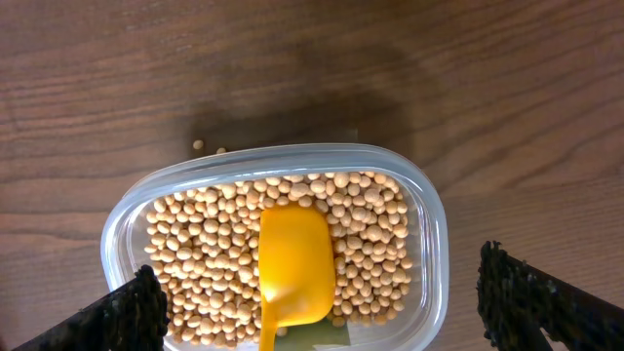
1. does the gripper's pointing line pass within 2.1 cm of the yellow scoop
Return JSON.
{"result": false}
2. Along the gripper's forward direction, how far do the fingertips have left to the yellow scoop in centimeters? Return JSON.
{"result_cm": 4.8}
